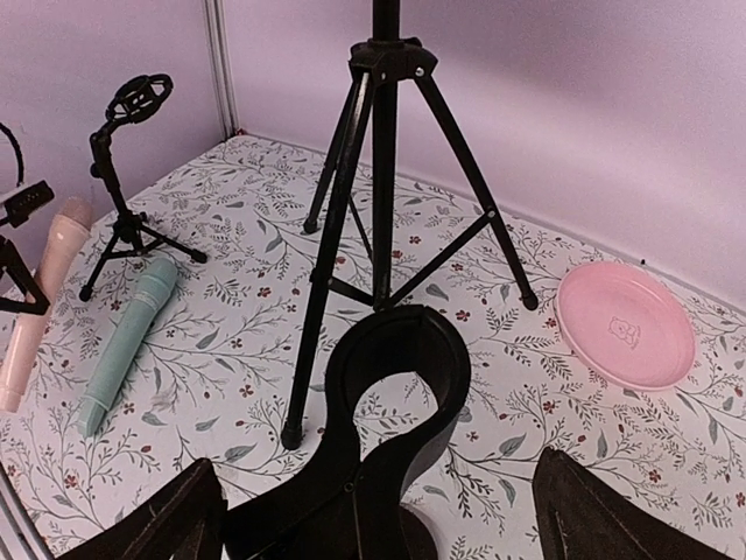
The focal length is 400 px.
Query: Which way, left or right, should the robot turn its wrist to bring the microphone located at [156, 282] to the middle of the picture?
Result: Left
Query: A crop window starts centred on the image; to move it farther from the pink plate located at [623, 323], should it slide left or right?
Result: Left
